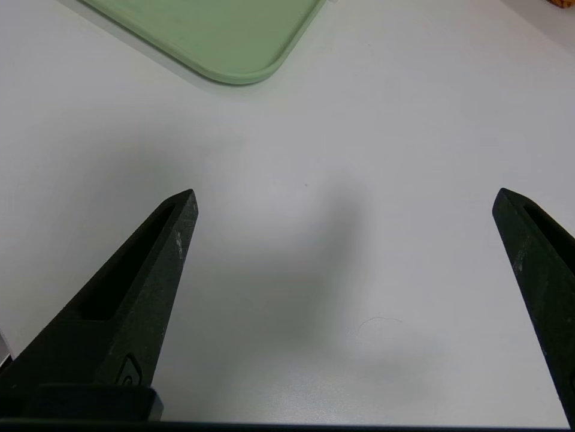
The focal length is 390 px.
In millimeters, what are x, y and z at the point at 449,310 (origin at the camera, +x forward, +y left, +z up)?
(216, -93, -54)

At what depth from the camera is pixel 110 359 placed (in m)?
0.066

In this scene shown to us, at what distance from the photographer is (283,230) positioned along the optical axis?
0.205 metres

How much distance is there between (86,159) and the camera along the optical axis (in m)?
0.190

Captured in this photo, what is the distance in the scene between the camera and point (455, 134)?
255 millimetres

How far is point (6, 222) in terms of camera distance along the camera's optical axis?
174mm

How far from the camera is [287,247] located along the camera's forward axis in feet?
0.665

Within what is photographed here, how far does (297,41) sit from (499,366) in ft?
0.739

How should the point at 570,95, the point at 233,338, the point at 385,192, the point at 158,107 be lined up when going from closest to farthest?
the point at 233,338, the point at 158,107, the point at 385,192, the point at 570,95

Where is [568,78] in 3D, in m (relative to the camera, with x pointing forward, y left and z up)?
(0.304, -0.231, 0.113)

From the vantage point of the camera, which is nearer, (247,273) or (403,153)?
(247,273)

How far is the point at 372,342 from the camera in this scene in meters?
0.200

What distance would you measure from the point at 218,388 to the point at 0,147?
0.146m

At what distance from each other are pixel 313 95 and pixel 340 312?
128mm

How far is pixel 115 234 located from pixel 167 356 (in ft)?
0.197

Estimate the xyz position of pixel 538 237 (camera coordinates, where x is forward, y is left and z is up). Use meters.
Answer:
(0.090, -0.061, -0.005)

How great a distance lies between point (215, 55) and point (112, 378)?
19.4cm

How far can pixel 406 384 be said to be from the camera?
198 mm

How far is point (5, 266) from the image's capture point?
16.9 cm

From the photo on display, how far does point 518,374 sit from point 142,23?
290 millimetres

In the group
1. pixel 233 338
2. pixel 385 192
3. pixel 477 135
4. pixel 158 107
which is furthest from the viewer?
pixel 477 135

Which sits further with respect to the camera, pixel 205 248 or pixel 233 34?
pixel 233 34

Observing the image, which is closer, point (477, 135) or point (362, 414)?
point (362, 414)
